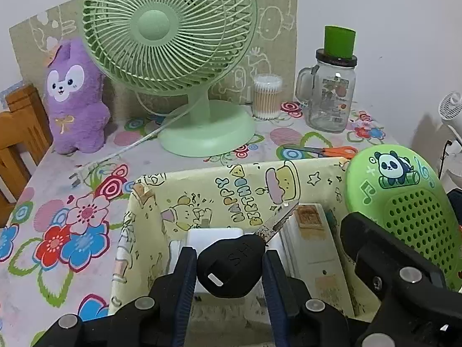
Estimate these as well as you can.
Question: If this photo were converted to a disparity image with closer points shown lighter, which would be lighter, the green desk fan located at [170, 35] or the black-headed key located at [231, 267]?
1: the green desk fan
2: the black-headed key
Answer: 2: the black-headed key

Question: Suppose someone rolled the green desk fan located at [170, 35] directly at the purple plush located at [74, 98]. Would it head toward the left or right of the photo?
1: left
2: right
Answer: 1: left

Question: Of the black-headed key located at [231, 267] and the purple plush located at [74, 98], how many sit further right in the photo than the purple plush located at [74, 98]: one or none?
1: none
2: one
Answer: 2: one

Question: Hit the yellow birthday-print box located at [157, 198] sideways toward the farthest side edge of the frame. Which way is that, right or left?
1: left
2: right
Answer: 2: right

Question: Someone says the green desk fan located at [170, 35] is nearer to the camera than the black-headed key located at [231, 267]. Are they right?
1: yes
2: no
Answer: 2: no

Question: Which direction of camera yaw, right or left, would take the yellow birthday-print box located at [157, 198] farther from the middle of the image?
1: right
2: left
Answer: 1: right

